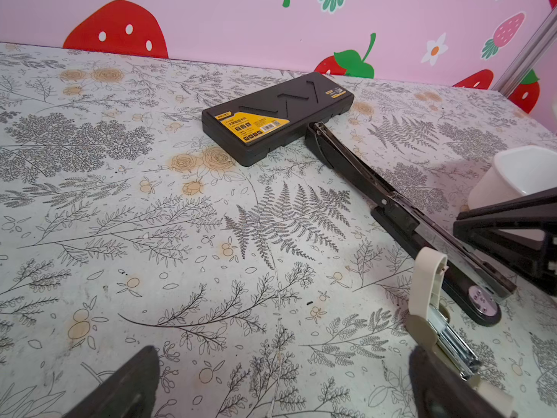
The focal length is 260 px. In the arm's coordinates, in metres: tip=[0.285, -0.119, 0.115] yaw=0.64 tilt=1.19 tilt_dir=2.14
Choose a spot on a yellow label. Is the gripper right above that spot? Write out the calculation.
Yellow label: pixel (249, 127)
Spot straight below the gripper: (255, 405)
Offset right in the picture ≈ -0.028 m
Offset up in the picture ≈ 0.260 m
Picture right, in the arm's axes = (cos(yaw), sin(yaw)) = (cos(0.64), sin(0.64)) = (0.802, 0.597)
Picture up, in the arm's axes = (-sin(yaw), cos(yaw)) = (-0.597, 0.802)
Move = offset right × picture right + offset up × picture up = -0.028 × (0.802, 0.597) + 0.260 × (-0.597, 0.802) = (-0.178, 0.192) m
Target = tip + move = (0.285, -0.119) + (-0.178, 0.192) = (0.107, 0.073) m
Length of the move = √((-0.178)² + 0.192²) = 0.262 m
Lined up (within 0.02 m)? 0.262 ≥ 0.02, so no
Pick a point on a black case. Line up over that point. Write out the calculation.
Black case: pixel (300, 101)
Spot straight below the gripper: (255, 405)
Offset right in the picture ≈ 0.041 m
Offset up in the picture ≈ 0.343 m
Picture right, in the arm's axes = (cos(yaw), sin(yaw)) = (cos(0.64), sin(0.64)) = (0.802, 0.597)
Picture up, in the arm's axes = (-sin(yaw), cos(yaw)) = (-0.597, 0.802)
Move = offset right × picture right + offset up × picture up = 0.041 × (0.802, 0.597) + 0.343 × (-0.597, 0.802) = (-0.172, 0.300) m
Target = tip + move = (0.285, -0.119) + (-0.172, 0.300) = (0.113, 0.181) m
Length of the move = √((-0.172)² + 0.300²) = 0.346 m
Lined up before moving (within 0.02 m)? 0.346 ≥ 0.02, so no
